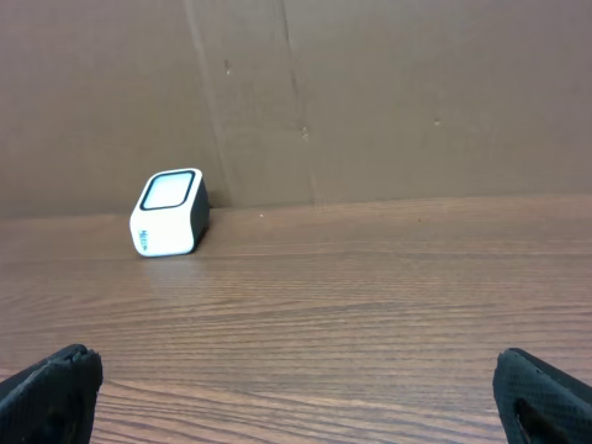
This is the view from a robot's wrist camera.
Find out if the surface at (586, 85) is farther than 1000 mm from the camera No.
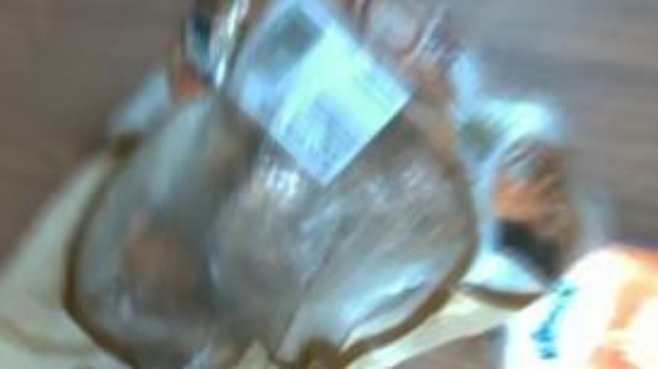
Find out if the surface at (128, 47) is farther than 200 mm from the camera Yes.
